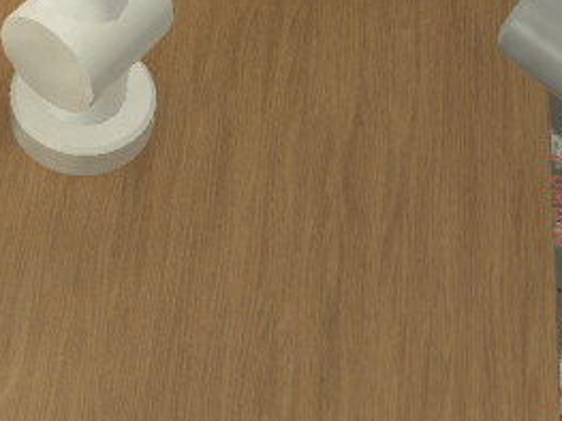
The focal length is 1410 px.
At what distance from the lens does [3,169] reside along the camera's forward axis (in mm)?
1024

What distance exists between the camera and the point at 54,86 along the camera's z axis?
3.133ft

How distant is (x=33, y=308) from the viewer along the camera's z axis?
97.0 centimetres

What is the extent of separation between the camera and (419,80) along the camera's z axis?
112.5 cm

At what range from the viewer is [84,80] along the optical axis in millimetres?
925
